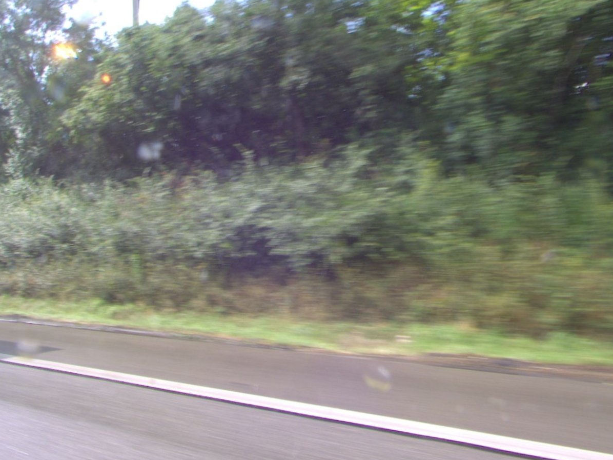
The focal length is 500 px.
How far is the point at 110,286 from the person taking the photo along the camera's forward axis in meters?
15.3

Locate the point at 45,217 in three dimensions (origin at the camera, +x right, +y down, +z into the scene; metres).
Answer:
(-9.91, -0.47, 18.53)

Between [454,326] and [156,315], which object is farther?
[156,315]

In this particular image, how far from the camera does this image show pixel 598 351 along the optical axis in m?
8.73

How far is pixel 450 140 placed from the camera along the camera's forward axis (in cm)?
1505

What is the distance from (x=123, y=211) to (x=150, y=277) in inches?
124

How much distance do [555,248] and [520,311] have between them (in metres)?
1.66

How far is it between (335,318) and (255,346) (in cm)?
267

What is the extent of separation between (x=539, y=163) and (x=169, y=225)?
399 inches

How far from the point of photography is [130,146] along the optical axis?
22.1 meters

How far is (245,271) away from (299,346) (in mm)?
4741

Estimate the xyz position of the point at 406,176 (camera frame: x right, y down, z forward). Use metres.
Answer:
(2.67, -1.38, 13.85)

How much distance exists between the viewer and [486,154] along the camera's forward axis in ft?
40.5

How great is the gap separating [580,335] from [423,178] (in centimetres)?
496

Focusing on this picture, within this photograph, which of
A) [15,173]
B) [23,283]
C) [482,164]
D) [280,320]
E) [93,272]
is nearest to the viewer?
[280,320]

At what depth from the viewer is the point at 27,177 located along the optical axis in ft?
86.9

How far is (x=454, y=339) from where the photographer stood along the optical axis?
31.9ft

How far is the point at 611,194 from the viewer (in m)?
12.3

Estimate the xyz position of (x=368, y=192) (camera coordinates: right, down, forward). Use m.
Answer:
(1.46, -0.86, 12.26)

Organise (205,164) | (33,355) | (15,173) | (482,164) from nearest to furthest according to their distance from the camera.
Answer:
(33,355), (482,164), (205,164), (15,173)

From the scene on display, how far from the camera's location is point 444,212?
37.6 feet

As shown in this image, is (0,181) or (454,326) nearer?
(454,326)

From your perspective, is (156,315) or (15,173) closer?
(156,315)
